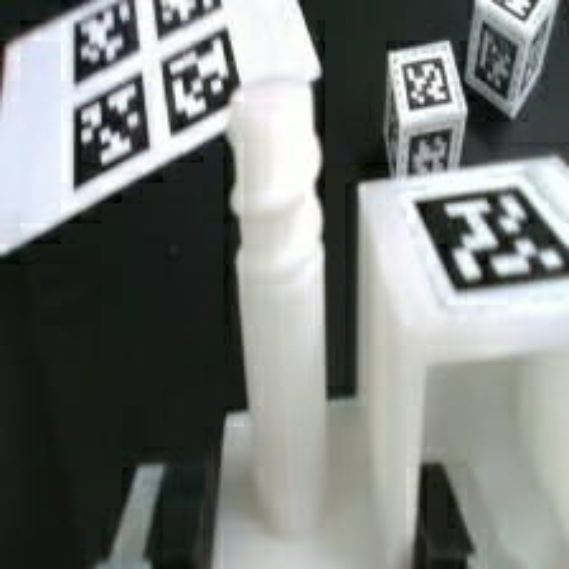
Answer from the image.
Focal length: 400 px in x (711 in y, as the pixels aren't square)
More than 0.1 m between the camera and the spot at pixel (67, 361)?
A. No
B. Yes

B.

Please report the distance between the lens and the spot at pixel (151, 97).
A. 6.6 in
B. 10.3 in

B.

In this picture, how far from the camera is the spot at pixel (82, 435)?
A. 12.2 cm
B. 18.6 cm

B.

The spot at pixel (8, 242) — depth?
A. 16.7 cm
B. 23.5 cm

B.

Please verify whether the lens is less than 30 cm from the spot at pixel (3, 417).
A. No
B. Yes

B.

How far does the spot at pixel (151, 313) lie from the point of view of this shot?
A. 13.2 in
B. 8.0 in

B.

